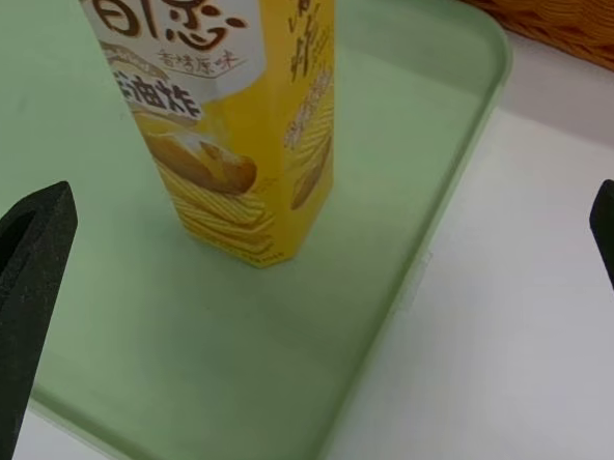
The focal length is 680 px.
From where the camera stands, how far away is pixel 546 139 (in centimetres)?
32.7

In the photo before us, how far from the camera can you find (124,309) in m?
0.298

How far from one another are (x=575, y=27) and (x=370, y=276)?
0.515ft

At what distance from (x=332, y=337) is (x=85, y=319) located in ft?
0.362

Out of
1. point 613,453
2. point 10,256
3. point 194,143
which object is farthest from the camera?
point 613,453

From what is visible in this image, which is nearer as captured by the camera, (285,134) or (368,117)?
(285,134)

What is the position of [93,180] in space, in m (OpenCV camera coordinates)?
(-0.105, -0.024, 0.326)

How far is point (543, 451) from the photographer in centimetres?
26.9

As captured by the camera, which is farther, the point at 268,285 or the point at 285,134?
the point at 268,285

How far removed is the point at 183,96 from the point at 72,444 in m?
0.166

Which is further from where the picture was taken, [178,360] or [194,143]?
[178,360]

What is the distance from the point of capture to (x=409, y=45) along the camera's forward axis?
35.0 cm

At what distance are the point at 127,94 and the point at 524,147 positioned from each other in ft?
0.647

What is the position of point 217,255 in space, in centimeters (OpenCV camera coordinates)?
(-4.1, 1.2, 30.7)

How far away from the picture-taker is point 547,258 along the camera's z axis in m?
0.303

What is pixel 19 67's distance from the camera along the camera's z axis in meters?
0.356

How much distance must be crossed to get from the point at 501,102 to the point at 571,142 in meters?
0.039

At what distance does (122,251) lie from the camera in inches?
12.19

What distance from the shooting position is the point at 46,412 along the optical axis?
280 mm

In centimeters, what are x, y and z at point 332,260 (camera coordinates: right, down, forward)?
(1.1, 1.4, 30.4)

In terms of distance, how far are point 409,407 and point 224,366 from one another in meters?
0.079

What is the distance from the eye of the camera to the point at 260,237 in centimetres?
27.5

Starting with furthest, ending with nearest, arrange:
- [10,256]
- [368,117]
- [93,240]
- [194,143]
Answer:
[368,117] > [93,240] > [194,143] > [10,256]
